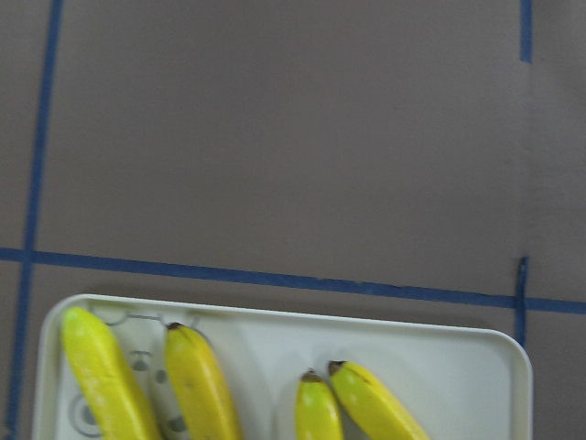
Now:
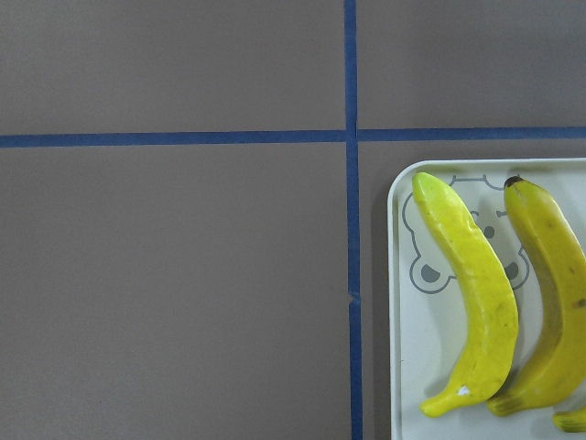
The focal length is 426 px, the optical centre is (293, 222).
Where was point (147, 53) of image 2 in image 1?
out of view
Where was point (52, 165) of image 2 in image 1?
out of view
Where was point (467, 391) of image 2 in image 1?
out of view
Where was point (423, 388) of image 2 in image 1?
out of view
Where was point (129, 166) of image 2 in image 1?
out of view
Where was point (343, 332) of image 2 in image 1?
out of view
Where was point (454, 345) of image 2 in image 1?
out of view
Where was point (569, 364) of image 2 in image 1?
out of view
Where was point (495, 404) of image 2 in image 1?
out of view
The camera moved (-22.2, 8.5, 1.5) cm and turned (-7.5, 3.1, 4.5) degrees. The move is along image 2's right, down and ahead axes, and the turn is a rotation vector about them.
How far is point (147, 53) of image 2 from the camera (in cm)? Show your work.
In image 1: out of view, so can't triangulate
Depth ~ 34.8 cm
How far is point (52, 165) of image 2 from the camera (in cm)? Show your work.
In image 1: out of view, so can't triangulate
Depth ~ 34.9 cm
